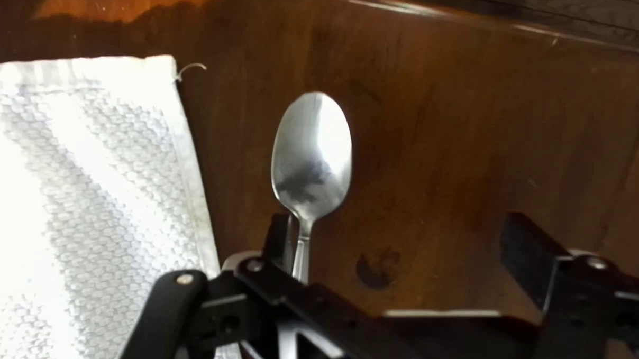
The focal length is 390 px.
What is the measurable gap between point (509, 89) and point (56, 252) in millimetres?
212

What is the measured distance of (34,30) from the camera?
16.3 cm

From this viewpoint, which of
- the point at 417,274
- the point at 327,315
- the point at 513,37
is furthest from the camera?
the point at 417,274

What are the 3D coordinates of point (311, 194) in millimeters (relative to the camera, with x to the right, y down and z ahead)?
(-3, 7, 169)

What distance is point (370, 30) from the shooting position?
0.159 metres

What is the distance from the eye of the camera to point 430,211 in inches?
6.89

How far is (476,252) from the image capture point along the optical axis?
0.585 feet

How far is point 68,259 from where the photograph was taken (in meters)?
0.178

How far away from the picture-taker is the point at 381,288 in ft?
0.604

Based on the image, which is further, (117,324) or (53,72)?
(117,324)

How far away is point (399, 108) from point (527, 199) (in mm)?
71

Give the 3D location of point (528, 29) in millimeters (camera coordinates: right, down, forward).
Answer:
(85, -61, 157)

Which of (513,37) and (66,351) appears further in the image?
(66,351)

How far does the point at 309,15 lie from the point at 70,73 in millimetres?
102

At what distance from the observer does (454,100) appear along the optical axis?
164 millimetres

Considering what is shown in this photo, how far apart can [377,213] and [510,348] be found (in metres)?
0.096

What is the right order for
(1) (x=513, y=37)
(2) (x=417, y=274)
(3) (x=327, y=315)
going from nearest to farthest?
(3) (x=327, y=315) < (1) (x=513, y=37) < (2) (x=417, y=274)

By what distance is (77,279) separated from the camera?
0.180 metres

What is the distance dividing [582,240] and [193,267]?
178 millimetres

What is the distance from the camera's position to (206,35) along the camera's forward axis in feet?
0.531

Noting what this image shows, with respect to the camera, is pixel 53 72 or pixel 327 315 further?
pixel 53 72

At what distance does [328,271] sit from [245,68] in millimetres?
99

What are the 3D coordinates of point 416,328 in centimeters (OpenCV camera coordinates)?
(2.3, 3.5, 9.0)
